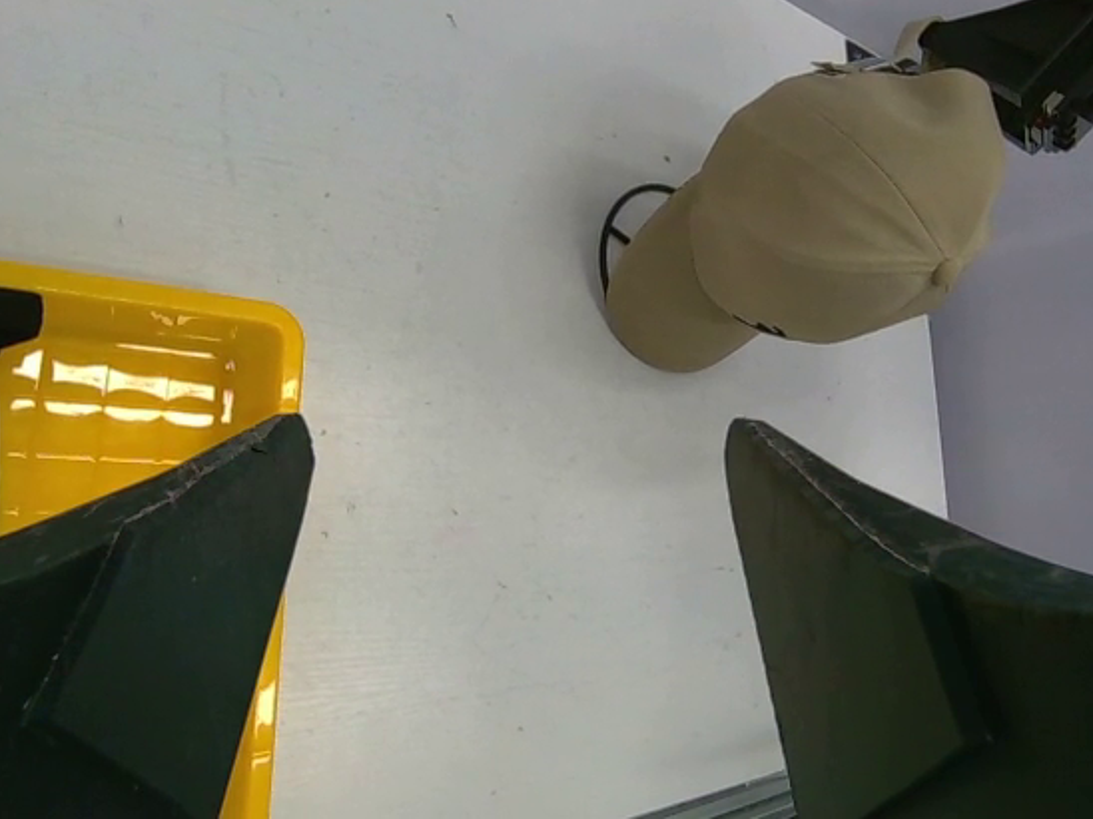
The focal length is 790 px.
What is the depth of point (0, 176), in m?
0.36
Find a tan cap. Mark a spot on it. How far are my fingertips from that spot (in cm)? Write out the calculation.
Where the fingertips would meet: pixel (515, 436), depth ≈ 14.9 cm
Tan cap: pixel (830, 220), depth ≈ 41.3 cm
Forward = object depth − fingertip depth = 41.3 − 14.9 = 26.4 cm
Right of the fingertips ≈ 15.7 cm
Down from the fingertips ≈ -8.4 cm
Distance = √(forward² + right² + down²) = √(26.4² + 15.7² + (-8.4)²) = 31.8 cm
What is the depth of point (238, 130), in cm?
43.4
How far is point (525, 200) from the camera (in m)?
0.54
